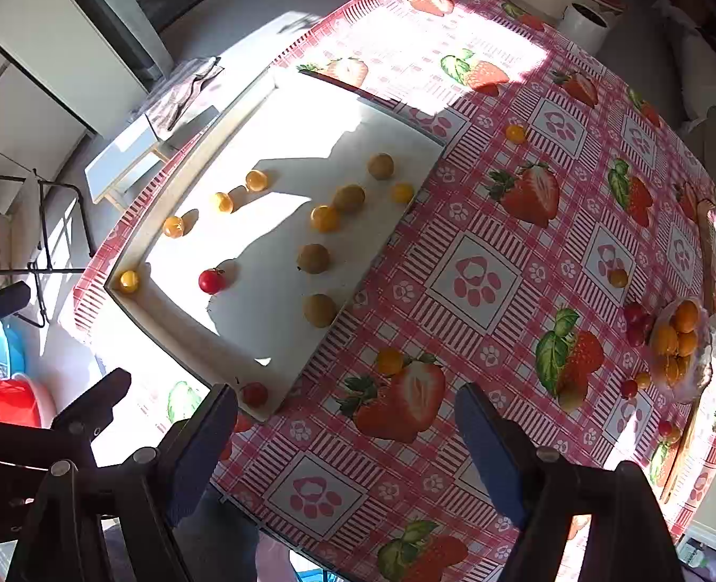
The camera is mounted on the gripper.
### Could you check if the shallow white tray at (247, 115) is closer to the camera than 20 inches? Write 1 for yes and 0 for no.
1

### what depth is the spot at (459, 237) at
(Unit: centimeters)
Seen from the camera, the spot at (459, 237) lies at a depth of 28.5 centimeters.

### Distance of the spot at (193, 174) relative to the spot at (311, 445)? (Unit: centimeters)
In the real scene, the spot at (311, 445) and the spot at (193, 174) are separated by 28.3 centimeters, point to point.

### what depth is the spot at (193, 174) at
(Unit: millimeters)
The spot at (193, 174) appears at a camera distance of 286 millimeters.

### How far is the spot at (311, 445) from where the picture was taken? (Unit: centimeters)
The spot at (311, 445) sits 25.6 centimeters from the camera.

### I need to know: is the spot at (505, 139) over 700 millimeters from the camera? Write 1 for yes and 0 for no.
0

